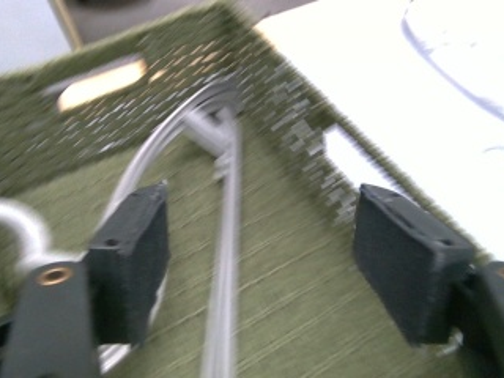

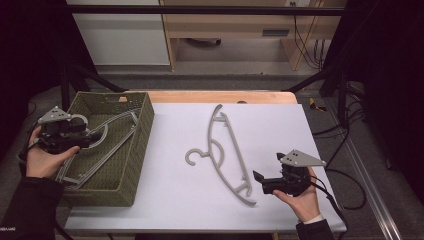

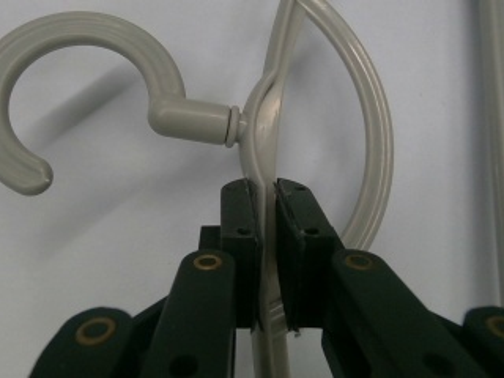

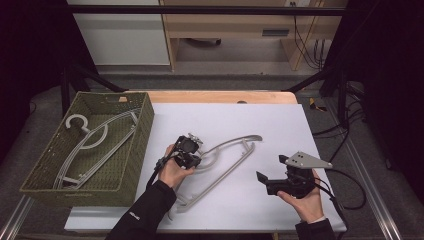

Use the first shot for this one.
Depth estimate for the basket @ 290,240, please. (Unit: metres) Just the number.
0.281

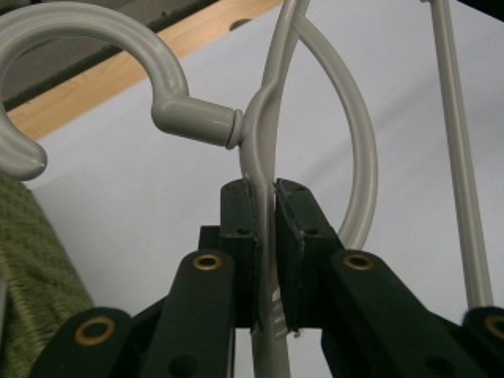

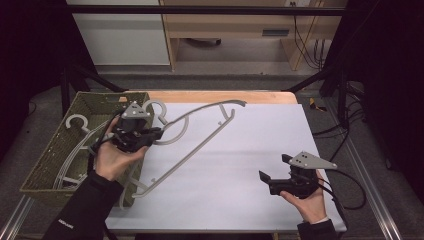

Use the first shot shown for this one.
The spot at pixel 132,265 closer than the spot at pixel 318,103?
yes

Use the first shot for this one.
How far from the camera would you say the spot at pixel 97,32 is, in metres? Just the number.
1.461

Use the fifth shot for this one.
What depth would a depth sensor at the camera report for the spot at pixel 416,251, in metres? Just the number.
0.322

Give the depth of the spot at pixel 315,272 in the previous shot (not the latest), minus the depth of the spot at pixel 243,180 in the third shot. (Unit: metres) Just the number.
-0.024

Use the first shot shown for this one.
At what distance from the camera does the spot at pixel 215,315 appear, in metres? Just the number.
0.246

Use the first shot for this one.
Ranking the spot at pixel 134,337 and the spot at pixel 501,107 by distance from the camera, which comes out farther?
spot at pixel 501,107

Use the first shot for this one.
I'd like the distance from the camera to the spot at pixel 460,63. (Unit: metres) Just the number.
0.423

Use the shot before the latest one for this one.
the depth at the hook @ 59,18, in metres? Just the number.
0.102

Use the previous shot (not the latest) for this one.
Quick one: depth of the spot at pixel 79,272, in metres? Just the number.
0.303

